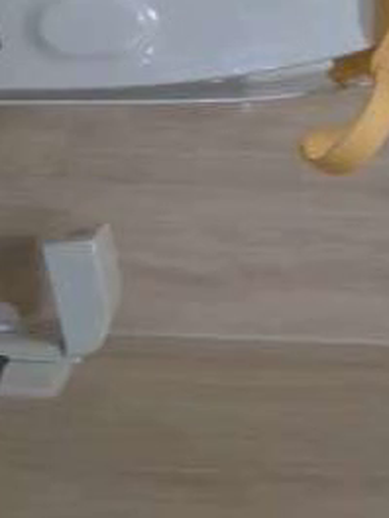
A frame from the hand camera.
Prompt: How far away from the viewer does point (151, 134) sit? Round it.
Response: It's about 0.67 m away.

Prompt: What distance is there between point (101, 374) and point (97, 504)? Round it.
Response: Straight line: 0.16 m.

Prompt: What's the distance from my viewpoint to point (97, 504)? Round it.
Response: Roughly 0.55 m from the viewpoint.

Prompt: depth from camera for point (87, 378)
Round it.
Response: 0.68 m.

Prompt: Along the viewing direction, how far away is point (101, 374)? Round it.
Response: Around 0.69 m.

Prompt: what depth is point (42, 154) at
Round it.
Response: About 0.66 m.

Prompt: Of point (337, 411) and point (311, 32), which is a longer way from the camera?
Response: I'd go with point (337, 411).

